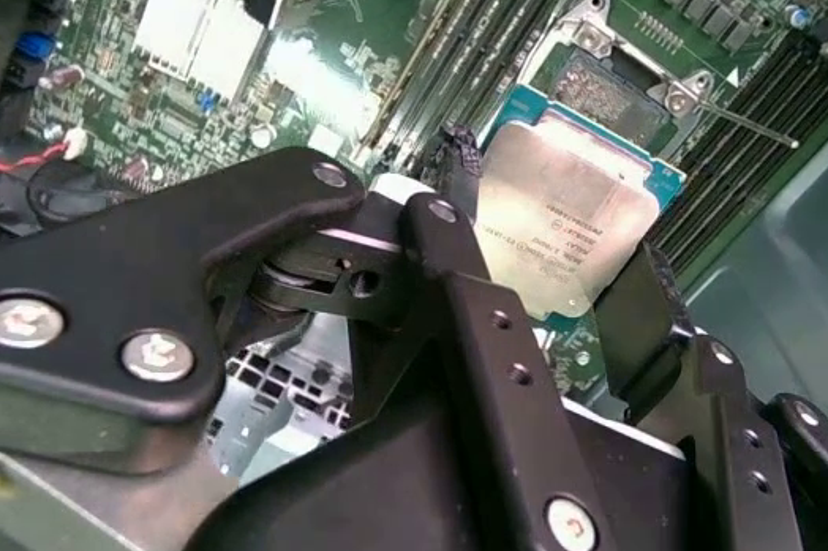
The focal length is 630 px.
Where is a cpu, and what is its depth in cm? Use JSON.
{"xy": [563, 217], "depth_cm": 15.0}
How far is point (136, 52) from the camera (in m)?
0.27
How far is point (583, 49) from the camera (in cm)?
25.9
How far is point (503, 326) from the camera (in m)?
0.09
